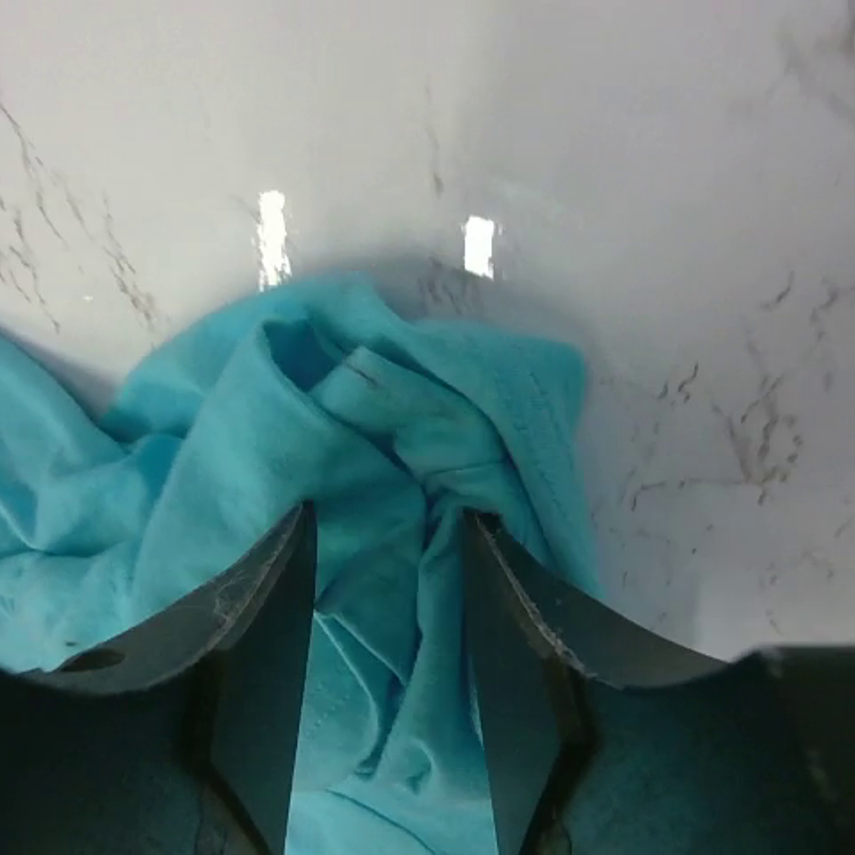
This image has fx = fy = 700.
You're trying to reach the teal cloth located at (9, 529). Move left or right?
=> Left.
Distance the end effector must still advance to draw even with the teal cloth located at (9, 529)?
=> Roughly 42 mm.
